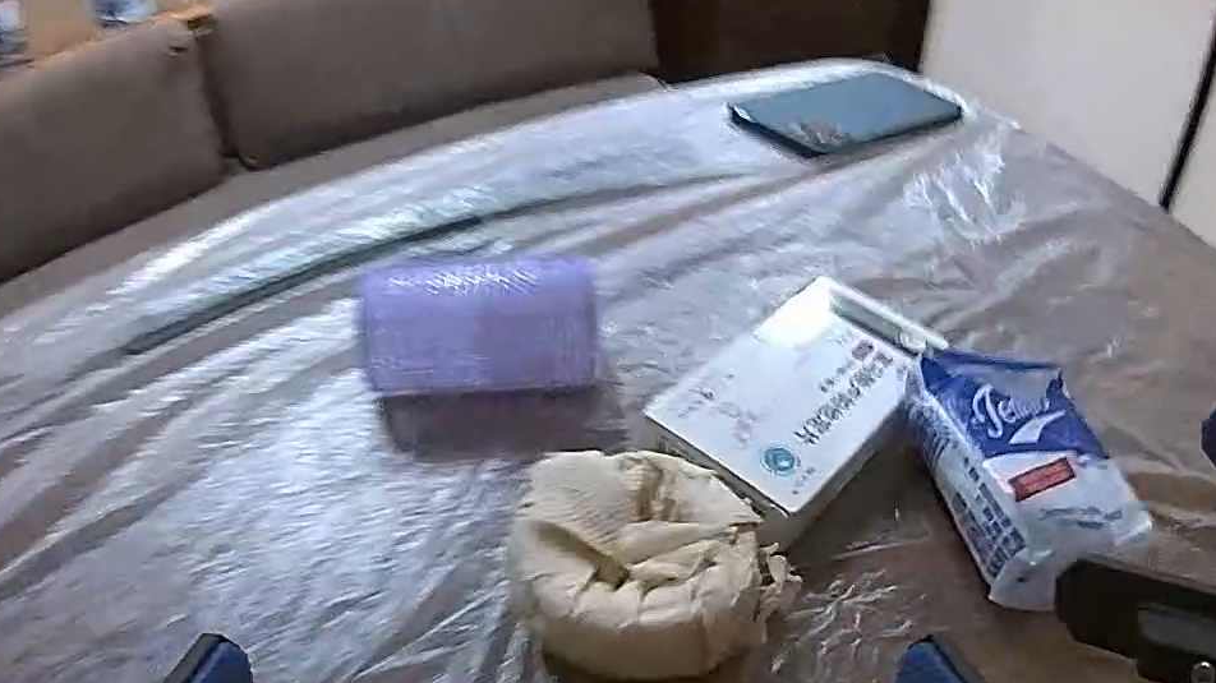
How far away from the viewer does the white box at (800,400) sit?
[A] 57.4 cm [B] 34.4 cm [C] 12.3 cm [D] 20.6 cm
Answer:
[D]
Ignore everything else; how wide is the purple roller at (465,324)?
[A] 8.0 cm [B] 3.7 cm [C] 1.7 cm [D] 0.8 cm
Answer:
[B]
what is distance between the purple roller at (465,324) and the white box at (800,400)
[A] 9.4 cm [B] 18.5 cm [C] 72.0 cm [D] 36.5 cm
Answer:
[A]
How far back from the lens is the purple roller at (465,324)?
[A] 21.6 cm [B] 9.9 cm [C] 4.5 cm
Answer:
[A]
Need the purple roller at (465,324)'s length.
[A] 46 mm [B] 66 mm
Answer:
[B]
